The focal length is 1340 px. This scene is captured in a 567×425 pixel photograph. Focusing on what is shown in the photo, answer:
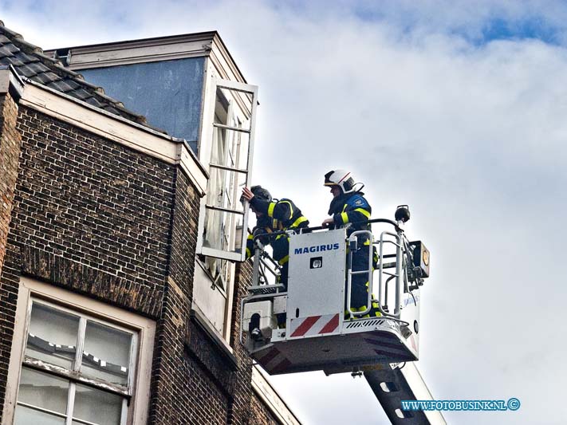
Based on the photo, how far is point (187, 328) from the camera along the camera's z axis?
14469 mm

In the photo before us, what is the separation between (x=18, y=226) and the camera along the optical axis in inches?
518

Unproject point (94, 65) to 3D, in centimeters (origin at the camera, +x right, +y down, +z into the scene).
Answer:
(-241, -187, 1706)

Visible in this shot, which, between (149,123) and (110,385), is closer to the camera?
(110,385)

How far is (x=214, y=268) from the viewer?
626 inches

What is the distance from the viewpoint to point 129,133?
14394 millimetres

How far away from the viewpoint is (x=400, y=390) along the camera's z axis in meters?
17.8

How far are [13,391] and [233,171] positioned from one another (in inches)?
197

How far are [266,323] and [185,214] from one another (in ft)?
5.97

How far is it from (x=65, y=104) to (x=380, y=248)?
4.02 meters

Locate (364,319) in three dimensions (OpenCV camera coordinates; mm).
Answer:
(920, 1221, 15281)

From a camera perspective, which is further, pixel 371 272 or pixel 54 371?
pixel 371 272

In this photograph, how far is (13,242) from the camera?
13035 mm

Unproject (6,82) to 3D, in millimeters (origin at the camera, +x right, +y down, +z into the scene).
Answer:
(-2767, -1300, 13347)

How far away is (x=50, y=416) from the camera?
12703 millimetres

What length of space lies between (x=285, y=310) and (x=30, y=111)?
3949mm

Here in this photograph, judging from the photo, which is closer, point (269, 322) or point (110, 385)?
point (110, 385)

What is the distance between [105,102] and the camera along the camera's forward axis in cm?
1527

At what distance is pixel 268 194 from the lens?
16858mm

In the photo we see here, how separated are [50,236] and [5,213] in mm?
565

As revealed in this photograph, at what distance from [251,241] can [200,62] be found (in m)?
2.29
